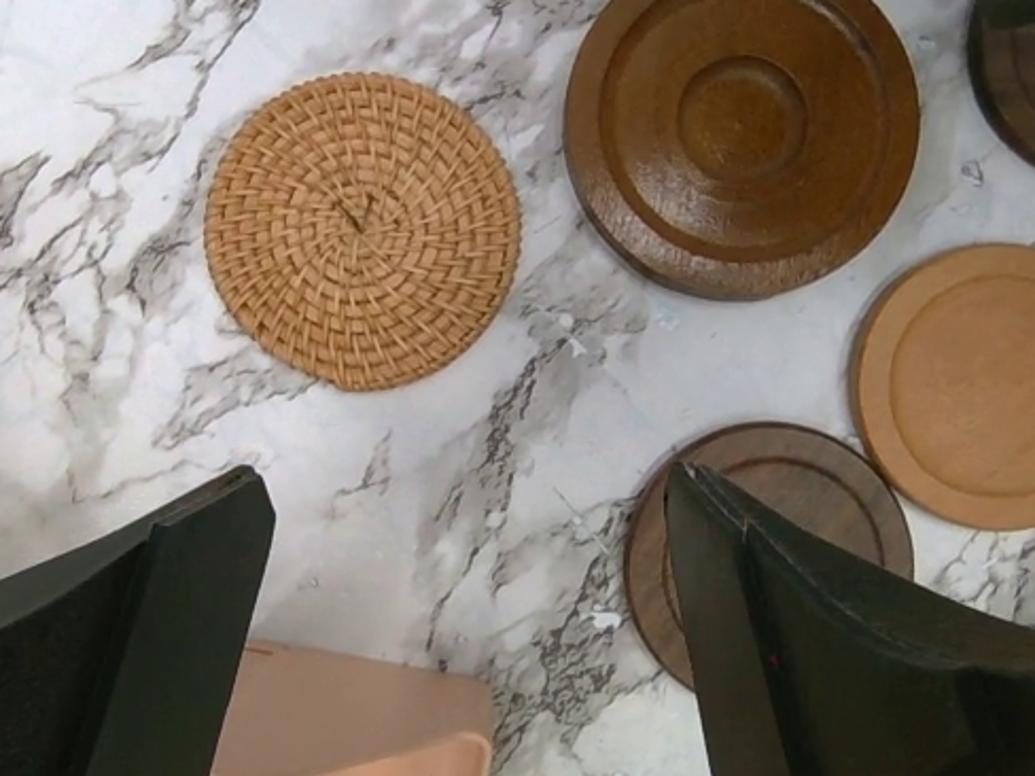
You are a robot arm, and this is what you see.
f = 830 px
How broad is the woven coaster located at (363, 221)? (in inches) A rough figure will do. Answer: Best guess: 4 in.
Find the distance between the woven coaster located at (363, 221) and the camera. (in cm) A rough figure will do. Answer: 26 cm or so.
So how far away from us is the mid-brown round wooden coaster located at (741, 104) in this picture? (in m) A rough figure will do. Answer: It's about 0.26 m away.
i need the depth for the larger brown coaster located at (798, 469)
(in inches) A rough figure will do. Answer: It's about 10 in away.
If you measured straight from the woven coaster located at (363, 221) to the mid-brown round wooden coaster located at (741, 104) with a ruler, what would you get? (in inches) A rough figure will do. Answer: Around 5 in, point to point.
